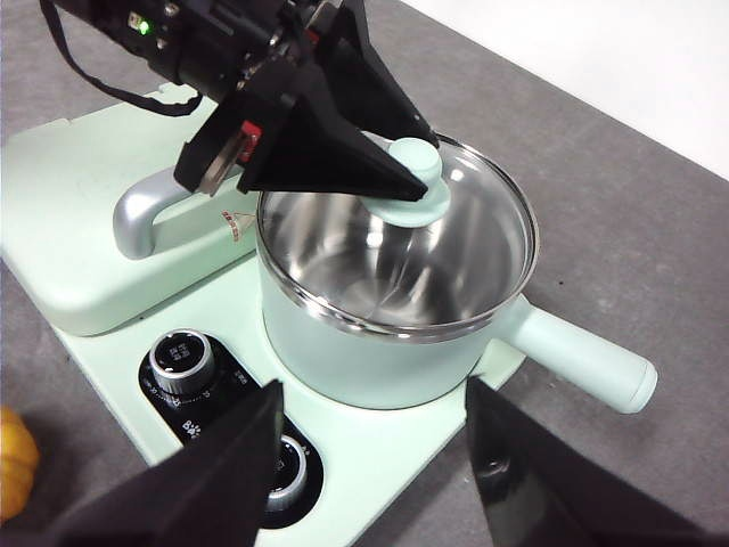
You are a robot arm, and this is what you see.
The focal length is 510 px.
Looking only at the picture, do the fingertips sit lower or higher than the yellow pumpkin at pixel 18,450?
Higher.
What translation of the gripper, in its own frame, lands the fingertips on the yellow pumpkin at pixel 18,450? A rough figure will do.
20 cm left; 12 cm down; 12 cm forward.
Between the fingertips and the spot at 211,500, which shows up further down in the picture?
The spot at 211,500.
